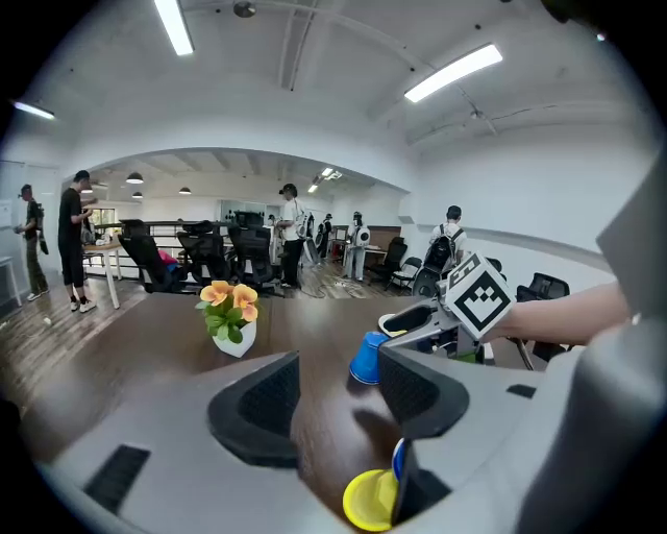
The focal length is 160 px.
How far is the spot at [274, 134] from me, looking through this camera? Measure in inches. 71.6 inches
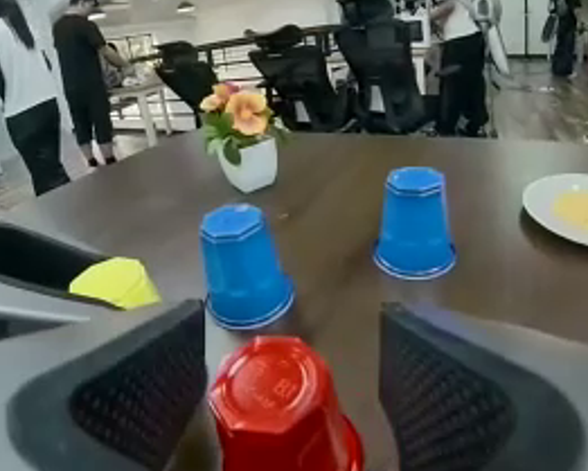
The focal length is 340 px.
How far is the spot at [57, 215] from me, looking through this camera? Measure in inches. 19.0 inches
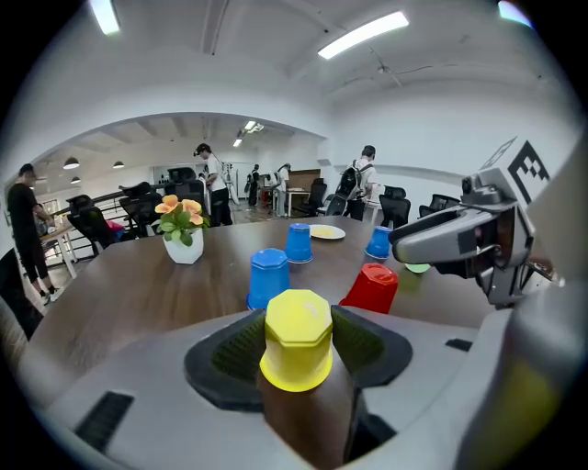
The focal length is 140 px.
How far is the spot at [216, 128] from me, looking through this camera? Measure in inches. 145.0 inches
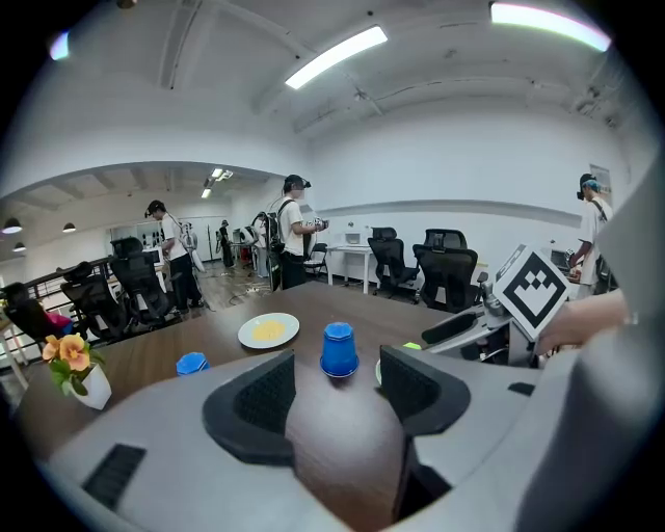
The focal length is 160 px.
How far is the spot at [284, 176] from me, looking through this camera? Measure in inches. 100.2 inches
